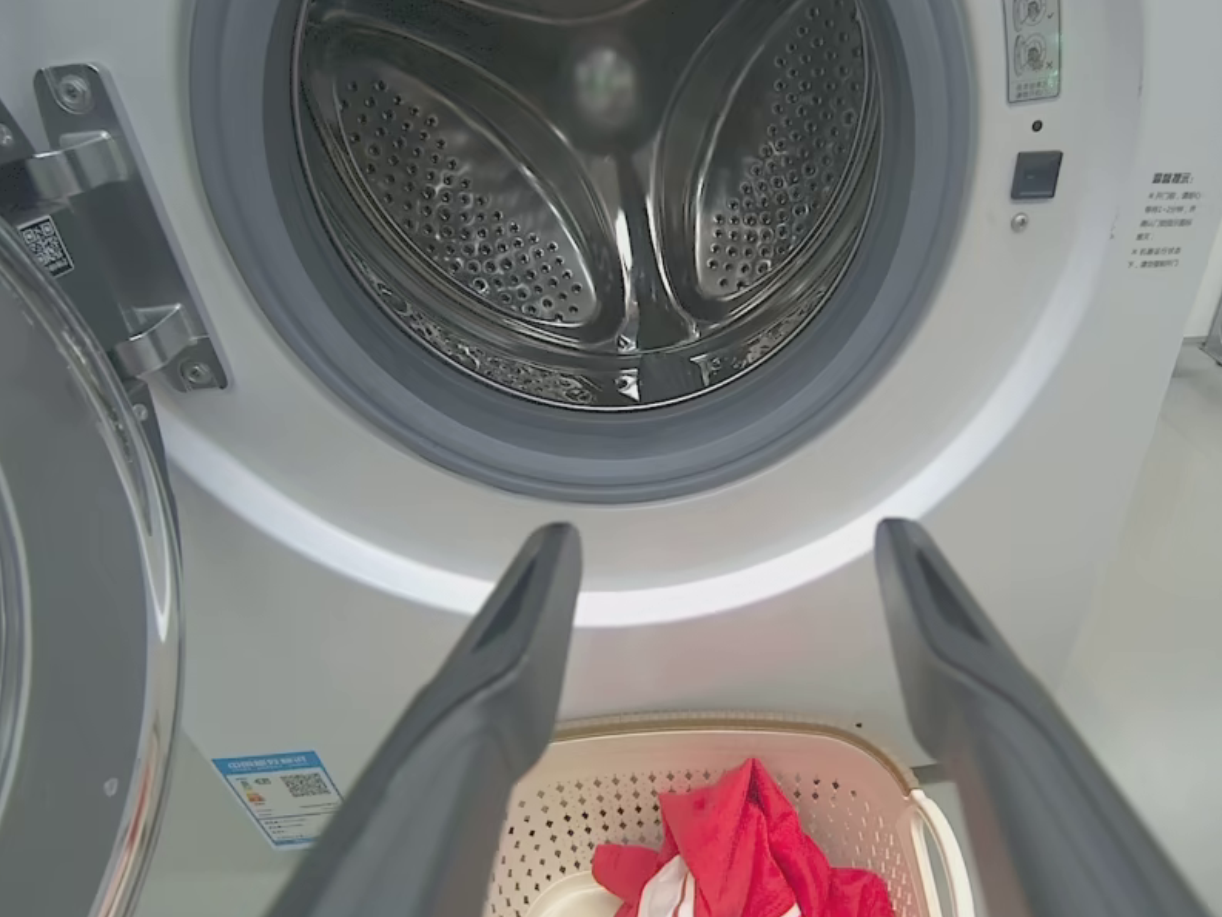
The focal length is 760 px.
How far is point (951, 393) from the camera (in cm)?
38.3
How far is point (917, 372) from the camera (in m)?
0.376
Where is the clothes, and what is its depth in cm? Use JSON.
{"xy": [745, 886], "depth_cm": 37.8}
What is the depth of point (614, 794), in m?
0.460
